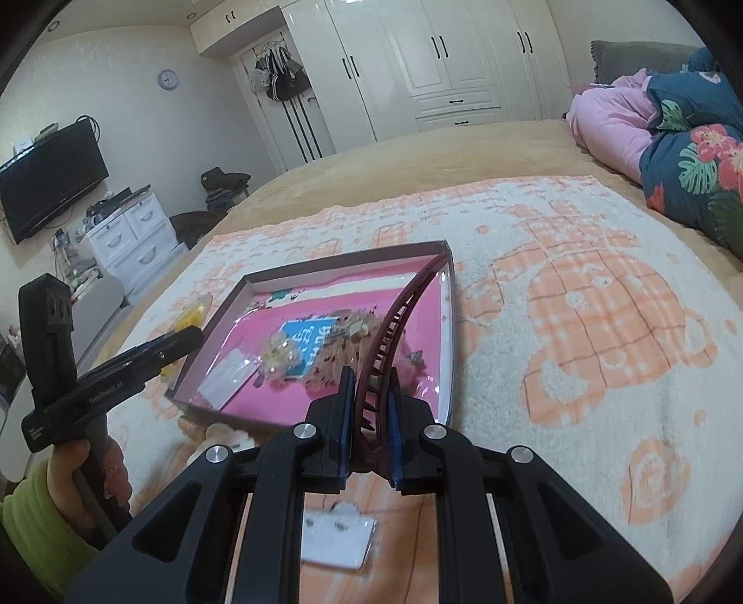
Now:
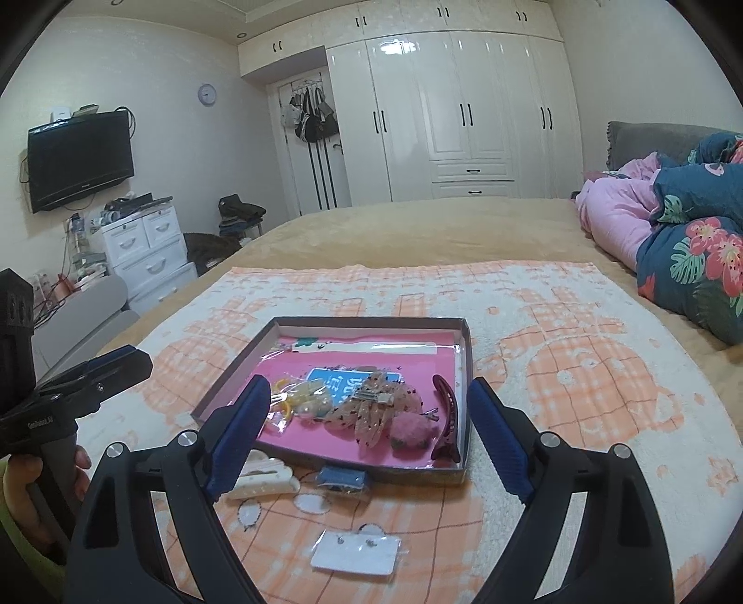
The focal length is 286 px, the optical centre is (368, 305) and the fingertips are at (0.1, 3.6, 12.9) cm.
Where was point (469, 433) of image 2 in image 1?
[460, 377]
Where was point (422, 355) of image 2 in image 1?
[402, 289]
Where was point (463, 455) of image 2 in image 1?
[449, 407]
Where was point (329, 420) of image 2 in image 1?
[308, 380]
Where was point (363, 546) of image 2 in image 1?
[332, 529]
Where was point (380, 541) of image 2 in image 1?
[351, 524]
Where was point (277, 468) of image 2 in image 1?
[241, 441]
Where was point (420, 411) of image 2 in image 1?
[401, 353]
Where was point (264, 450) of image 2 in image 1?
[229, 422]
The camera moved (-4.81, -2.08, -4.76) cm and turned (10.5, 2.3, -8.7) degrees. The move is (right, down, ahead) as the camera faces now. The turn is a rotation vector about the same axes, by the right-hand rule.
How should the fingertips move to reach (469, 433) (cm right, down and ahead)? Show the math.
Same point in image 1: (460, 377)
Lens distortion: too large to triangulate
Depth ≈ 21.6 cm
Right of the camera ≈ 8.6 cm
Down from the camera ≈ 10.9 cm
From the fingertips = (right, down, depth) − fingertips = (8.6, 10.9, 21.6) − (0.1, 3.6, 12.9) = (8.5, 7.3, 8.7) cm
Would closing now pinch that exact spot? no
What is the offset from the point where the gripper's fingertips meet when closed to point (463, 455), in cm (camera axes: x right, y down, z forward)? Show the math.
Same point in image 1: (449, 407)
Lens distortion: too large to triangulate
Depth ≈ 21.0 cm
Right of the camera ≈ 8.1 cm
Down from the camera ≈ 12.8 cm
From the fingertips = (right, down, depth) − fingertips = (8.1, 12.8, 21.0) − (0.1, 3.6, 12.9) = (8.0, 9.2, 8.1) cm
Would closing now pinch that exact spot? no
